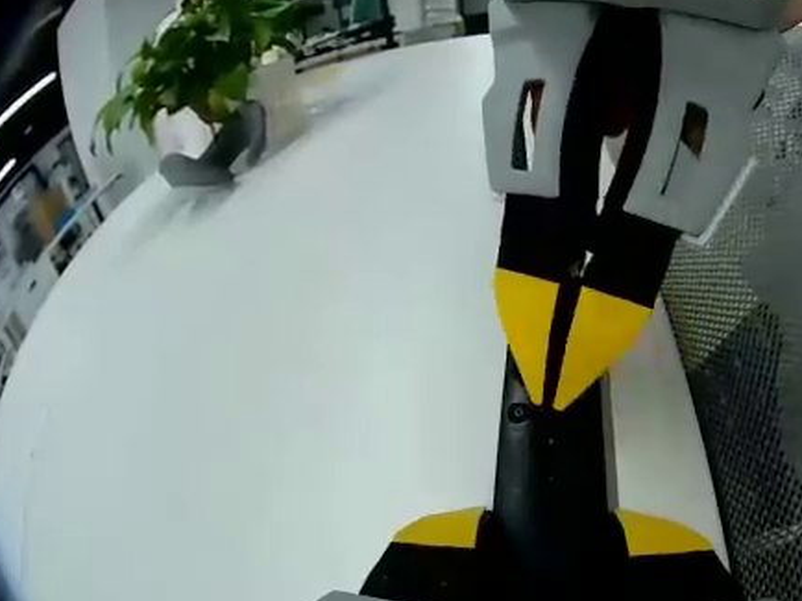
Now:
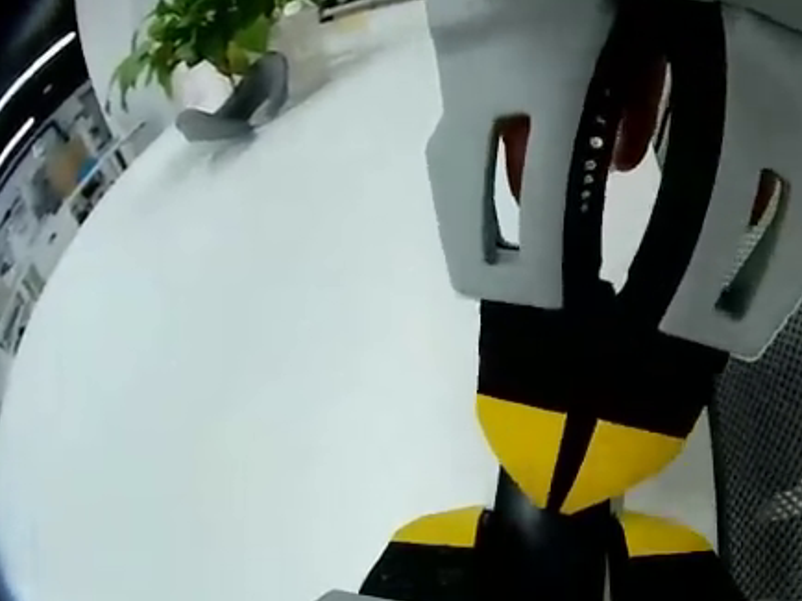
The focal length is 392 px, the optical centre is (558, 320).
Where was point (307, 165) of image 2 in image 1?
[290, 207]
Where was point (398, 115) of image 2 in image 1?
[374, 159]
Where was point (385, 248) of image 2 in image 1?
[370, 277]
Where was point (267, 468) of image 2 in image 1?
[260, 488]
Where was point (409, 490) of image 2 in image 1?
[406, 498]
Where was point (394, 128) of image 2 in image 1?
[372, 171]
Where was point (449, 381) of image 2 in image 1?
[440, 392]
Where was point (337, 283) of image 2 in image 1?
[325, 311]
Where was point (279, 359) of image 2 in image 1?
[271, 384]
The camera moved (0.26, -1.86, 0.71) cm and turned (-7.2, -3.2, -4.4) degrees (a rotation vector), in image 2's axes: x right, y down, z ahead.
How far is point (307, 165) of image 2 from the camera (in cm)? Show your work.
In image 1: (290, 207)
Lens distortion: too large to triangulate
Depth by eye ≈ 26.7 cm
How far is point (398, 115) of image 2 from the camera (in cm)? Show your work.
In image 1: (374, 159)
Lens distortion: too large to triangulate
Depth by eye ≈ 30.8 cm
